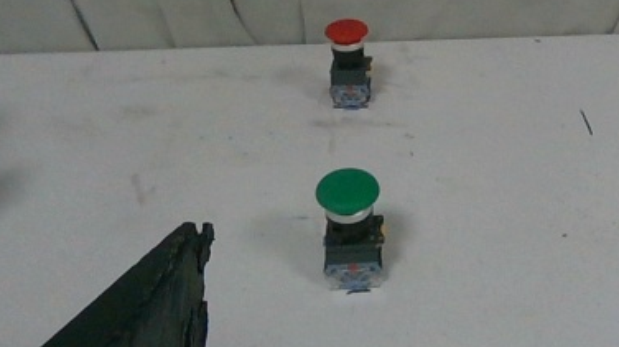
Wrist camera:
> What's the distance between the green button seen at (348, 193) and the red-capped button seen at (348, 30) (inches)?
About 8.6 inches
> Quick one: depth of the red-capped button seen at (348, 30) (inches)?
About 22.9 inches
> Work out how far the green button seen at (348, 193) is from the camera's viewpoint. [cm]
About 39.4 centimeters
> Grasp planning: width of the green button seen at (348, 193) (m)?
About 0.037 meters
